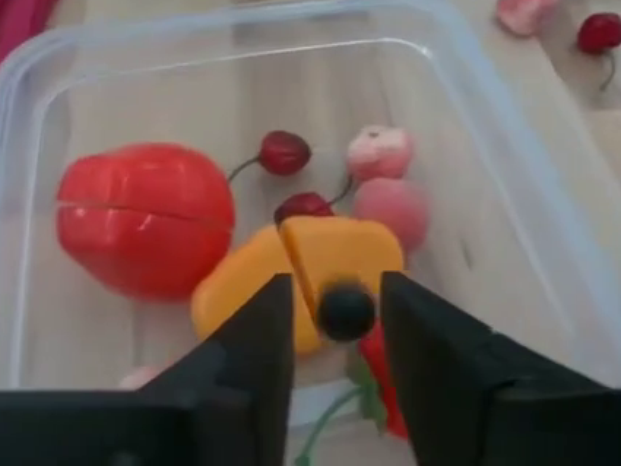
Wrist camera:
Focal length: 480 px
Prompt: Is the width of the red tomato at (x=146, y=212) above 100 millimetres?
Response: no

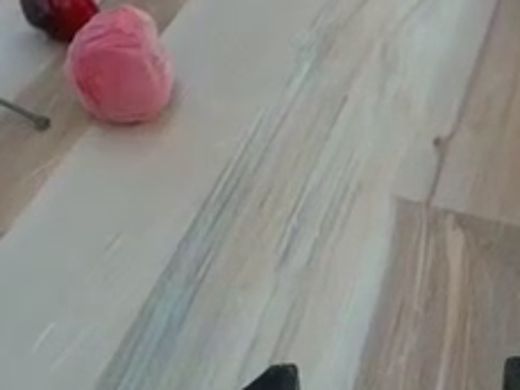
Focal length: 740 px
Prompt: Is the width of the pink ball at (x=119, y=64) above 13 millimetres?
Response: yes

